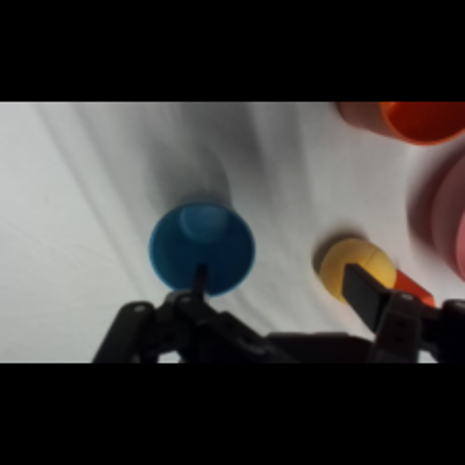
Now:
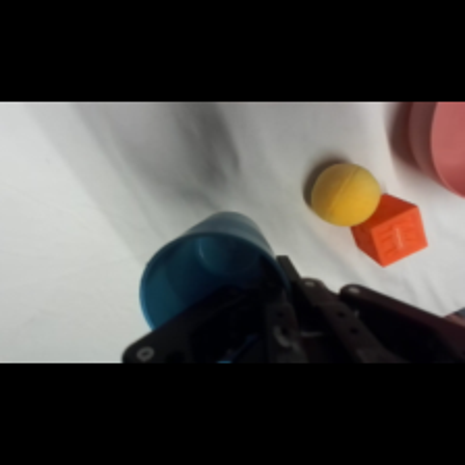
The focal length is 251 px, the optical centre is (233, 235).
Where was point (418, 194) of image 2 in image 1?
[432, 274]
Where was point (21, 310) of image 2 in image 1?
out of view
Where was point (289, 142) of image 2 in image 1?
[304, 210]
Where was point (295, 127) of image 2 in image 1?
[313, 197]
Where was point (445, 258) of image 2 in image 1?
hidden
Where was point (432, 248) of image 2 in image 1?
hidden
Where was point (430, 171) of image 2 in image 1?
[452, 264]
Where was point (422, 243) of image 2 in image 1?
hidden
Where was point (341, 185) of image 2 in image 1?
hidden
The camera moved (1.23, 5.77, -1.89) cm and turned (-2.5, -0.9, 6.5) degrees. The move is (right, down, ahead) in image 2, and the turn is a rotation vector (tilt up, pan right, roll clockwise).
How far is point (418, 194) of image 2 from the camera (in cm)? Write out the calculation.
In image 1: (432, 274)
Lens distortion: small
Without the rotation = (432, 274) rotated by (2.5, 0.9, -6.5) degrees = (440, 240)
Disparity in y = 240 − 194 = 46 px
Pixels from centre = 240 − 235 = 5 px
Depth = (focal length × move down − pixels from centre × move ahead) ÷ disparity = (251 × 5.77 − 5 × (-1.89)) ÷ 46 = (1448.27 − (-9.45)) ÷ 46 = 1457.72 ÷ 46 = 31.7 cm
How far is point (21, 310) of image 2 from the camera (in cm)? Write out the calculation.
In image 1: out of view, so can't triangulate
Estimated depth ≈ 33.6 cm
